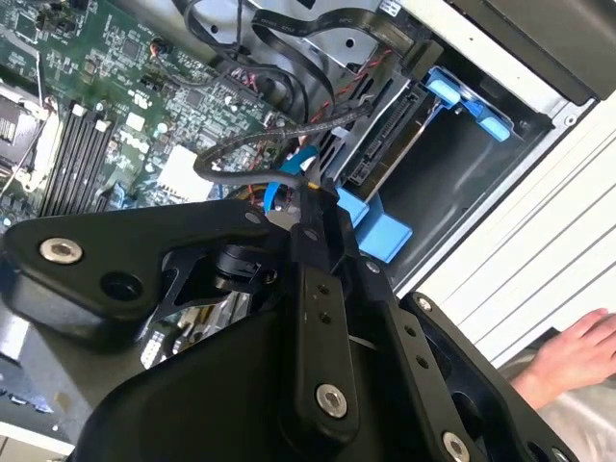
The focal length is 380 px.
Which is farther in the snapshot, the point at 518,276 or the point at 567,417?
the point at 567,417

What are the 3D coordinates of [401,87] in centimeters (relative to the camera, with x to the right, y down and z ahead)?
(4.6, -6.9, 18.3)

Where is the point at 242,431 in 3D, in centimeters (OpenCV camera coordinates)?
(-1.1, 3.3, 6.2)

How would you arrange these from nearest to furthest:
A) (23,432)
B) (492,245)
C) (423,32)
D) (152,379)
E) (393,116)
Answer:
(152,379) < (423,32) < (393,116) < (23,432) < (492,245)

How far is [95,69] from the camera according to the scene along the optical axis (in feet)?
1.022

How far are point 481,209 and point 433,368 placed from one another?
0.137 m

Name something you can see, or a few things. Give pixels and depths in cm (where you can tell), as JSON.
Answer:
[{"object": "black sleeved wire", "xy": [251, 140]}, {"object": "disk", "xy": [391, 134], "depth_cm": 19.7}]

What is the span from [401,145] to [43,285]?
0.174 metres

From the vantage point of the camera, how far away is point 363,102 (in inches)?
8.67

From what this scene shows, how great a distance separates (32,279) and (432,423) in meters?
0.074

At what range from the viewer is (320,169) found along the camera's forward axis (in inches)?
10.14

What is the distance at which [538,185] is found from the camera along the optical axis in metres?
0.357

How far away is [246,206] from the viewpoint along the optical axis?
120 mm

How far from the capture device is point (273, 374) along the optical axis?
0.247 ft

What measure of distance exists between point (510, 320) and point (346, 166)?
13.55 inches

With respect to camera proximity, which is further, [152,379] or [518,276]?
[518,276]

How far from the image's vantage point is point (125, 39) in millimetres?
300

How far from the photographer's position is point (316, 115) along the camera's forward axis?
0.278m
